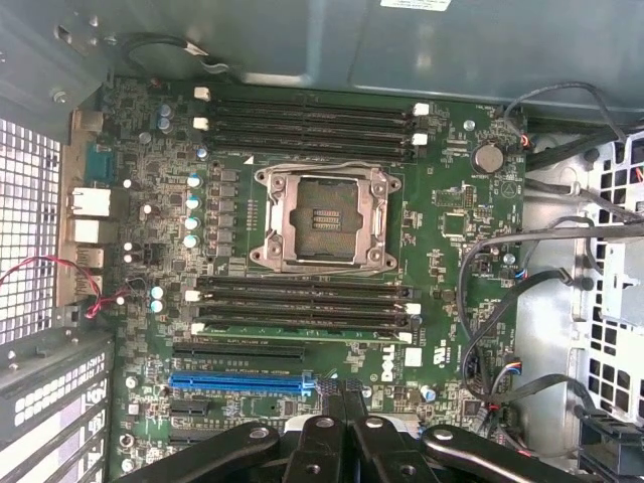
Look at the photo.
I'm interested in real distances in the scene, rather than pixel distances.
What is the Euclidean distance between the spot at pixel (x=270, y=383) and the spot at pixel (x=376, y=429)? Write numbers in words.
One hundred eighty-eight millimetres
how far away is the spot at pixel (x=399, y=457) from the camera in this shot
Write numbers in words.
Eighty-one millimetres
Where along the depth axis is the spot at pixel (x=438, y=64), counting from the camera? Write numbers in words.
Two hundred thirty-eight millimetres
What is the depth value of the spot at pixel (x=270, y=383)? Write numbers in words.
Two hundred seventy-three millimetres
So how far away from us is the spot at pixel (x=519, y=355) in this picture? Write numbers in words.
Three hundred six millimetres
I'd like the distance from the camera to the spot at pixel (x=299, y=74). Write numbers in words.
Two hundred sixty-eight millimetres
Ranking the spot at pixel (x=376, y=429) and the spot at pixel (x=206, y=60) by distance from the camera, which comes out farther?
The spot at pixel (x=206, y=60)
